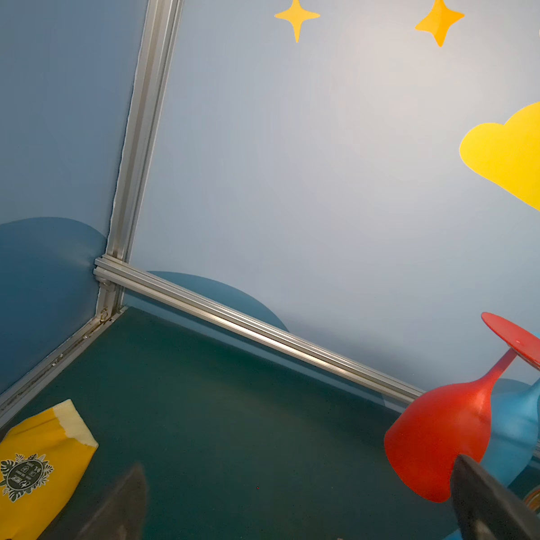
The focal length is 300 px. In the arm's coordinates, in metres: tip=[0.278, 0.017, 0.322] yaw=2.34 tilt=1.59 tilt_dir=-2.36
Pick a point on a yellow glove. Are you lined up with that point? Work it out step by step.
Yellow glove: pixel (10, 477)
Going straight down, the gripper lands: below the image
Error right in the image ≈ -0.167 m
Error up in the image ≈ 0.132 m
Image right, in the arm's axes = (cos(yaw), sin(yaw)) = (cos(2.34), sin(2.34)) = (-0.696, 0.718)
Image up, in the arm's axes = (-sin(yaw), cos(yaw)) = (-0.718, -0.696)
Move = error right · image right + error up · image up = -0.167 · (-0.696, 0.718) + 0.132 · (-0.718, -0.696) = (0.021, -0.212) m
New position = tip + move = (0.278, 0.017) + (0.021, -0.212) = (0.299, -0.195) m
Length of the move = √(0.021² + (-0.212)²) = 0.213 m
Lined up (within 0.02 m)? 0.213 ≥ 0.02, so no
